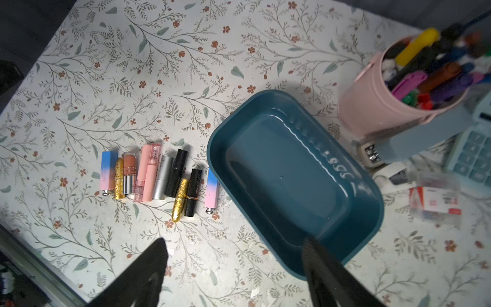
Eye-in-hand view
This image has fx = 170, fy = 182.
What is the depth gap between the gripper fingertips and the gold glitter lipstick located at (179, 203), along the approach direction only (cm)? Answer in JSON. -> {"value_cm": 17.2}
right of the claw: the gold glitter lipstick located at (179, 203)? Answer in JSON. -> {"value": false}
